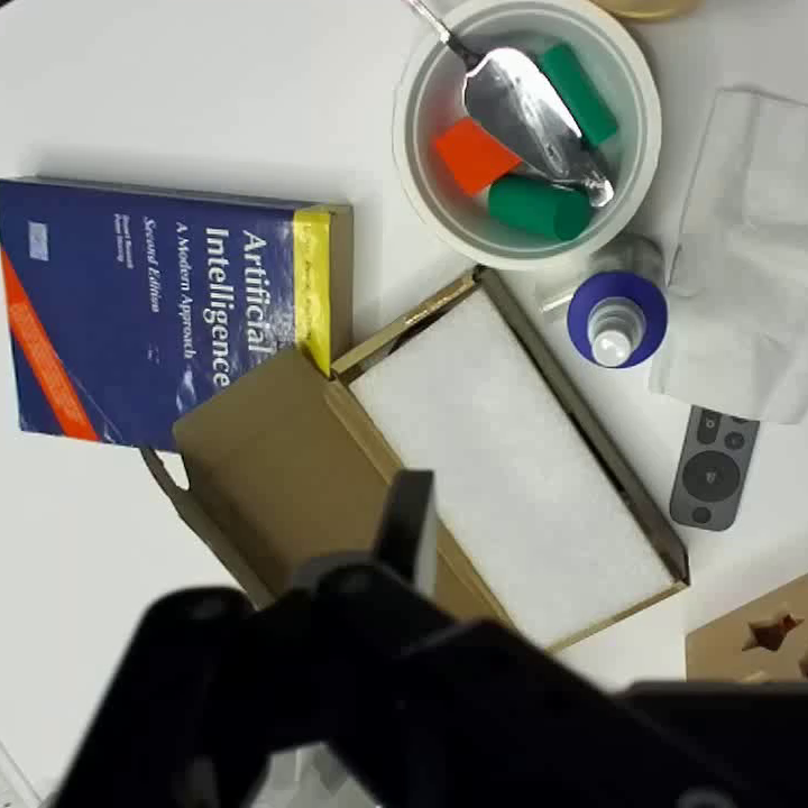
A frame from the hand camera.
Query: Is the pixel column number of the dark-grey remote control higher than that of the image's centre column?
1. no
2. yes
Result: 2. yes
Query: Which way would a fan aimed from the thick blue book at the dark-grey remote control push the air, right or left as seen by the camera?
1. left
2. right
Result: 2. right
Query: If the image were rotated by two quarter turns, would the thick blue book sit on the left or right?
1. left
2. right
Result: 2. right
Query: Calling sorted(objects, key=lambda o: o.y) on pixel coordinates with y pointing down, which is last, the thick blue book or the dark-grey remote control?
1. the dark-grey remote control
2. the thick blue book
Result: 1. the dark-grey remote control
